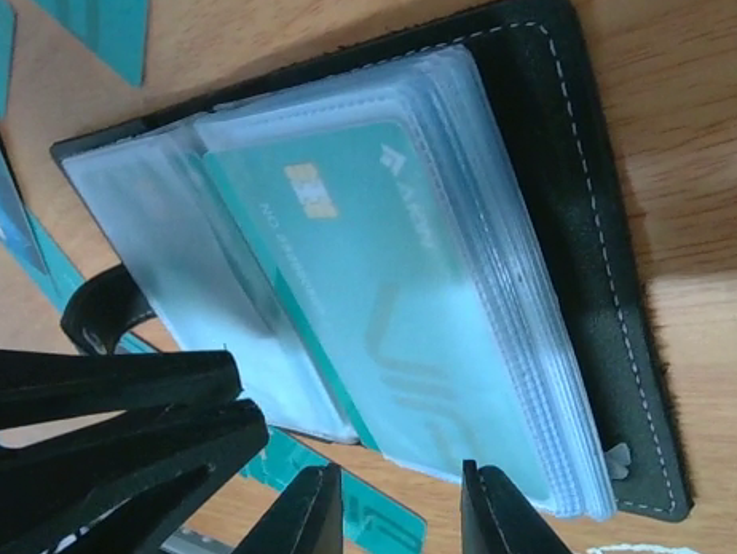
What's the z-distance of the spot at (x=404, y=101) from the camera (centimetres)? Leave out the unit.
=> 8.9
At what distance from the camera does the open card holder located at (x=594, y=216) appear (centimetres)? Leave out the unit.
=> 9.2
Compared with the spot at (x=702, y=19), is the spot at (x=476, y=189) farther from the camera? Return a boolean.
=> True
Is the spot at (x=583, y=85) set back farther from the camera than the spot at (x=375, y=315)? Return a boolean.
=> False
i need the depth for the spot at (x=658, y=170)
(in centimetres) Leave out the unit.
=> 8.6
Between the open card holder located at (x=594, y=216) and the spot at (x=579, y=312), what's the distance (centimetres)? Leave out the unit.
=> 1.9
